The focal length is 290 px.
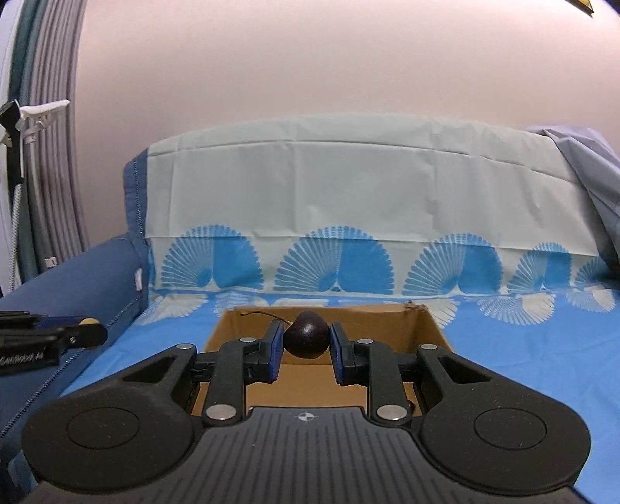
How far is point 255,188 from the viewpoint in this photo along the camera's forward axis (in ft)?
2.128

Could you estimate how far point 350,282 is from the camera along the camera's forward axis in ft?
2.186

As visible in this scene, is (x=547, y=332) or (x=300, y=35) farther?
(x=300, y=35)

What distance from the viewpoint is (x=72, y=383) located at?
0.376 meters

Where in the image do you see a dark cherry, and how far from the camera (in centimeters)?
(306, 340), 12.9 centimeters

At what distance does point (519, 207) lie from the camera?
595 mm

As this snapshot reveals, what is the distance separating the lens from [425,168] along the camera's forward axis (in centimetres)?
61.3

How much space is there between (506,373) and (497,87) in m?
0.832

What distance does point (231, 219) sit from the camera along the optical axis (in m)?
0.661

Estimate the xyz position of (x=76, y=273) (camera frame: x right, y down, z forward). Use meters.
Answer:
(-0.502, 0.030, 0.480)

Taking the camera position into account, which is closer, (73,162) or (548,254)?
(548,254)

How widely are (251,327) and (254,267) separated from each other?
272 mm

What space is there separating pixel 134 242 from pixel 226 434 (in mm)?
771

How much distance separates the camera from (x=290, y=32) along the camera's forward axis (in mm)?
658

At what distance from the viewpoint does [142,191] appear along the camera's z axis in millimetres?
678

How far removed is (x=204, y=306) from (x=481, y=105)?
0.978m

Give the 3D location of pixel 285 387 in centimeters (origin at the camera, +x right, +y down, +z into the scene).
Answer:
(-3.2, 18.3, 39.0)

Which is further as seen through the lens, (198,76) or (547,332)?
(198,76)
